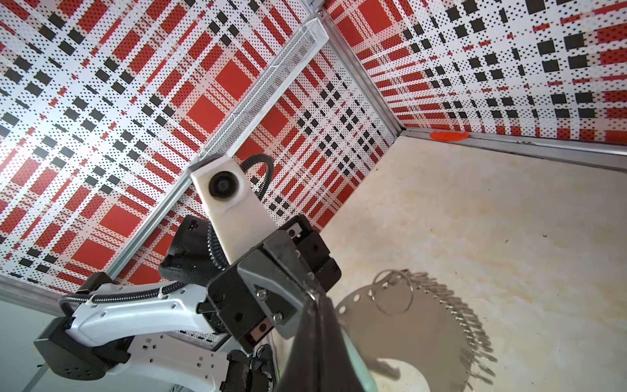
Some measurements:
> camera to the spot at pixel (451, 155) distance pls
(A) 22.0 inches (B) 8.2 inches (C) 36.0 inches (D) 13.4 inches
A
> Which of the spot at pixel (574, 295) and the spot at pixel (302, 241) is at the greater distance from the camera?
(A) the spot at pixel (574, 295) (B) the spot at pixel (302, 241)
A
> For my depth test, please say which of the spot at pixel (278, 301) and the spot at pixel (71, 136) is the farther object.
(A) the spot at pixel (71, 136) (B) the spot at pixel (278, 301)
A
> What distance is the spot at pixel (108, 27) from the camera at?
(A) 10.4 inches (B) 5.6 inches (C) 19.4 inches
C
